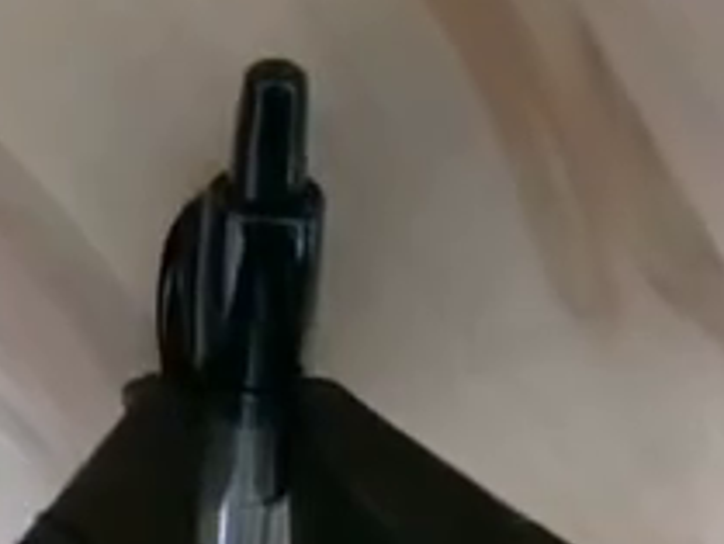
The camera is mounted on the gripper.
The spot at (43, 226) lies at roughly 9.7 cm from the camera.
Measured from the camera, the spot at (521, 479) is 11.4 cm away.
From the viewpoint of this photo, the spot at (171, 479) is 8.0 cm away.
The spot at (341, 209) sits 9.8 cm from the camera.
